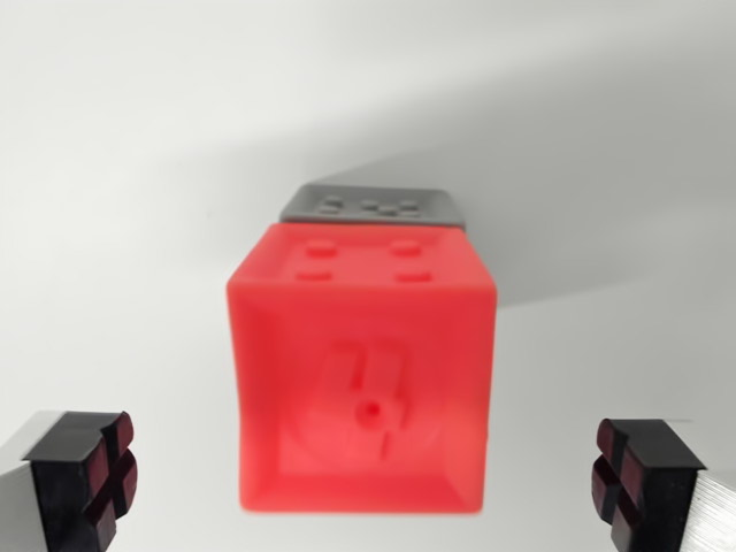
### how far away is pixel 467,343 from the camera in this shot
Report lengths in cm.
About 11.7 cm

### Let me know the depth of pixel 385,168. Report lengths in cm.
About 21.2 cm

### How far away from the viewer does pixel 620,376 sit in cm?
About 23.5 cm

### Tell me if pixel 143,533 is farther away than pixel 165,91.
Yes

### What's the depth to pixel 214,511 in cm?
About 25.4 cm

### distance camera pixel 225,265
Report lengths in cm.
About 22.3 cm

